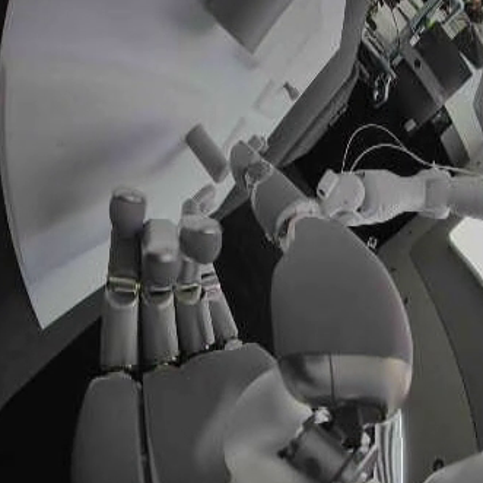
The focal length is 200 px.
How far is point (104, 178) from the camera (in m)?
0.096
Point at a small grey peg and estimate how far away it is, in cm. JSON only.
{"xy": [206, 151], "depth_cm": 13.5}
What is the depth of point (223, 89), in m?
0.145
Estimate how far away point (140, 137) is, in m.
0.103
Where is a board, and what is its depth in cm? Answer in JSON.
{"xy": [89, 101], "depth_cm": 6.0}
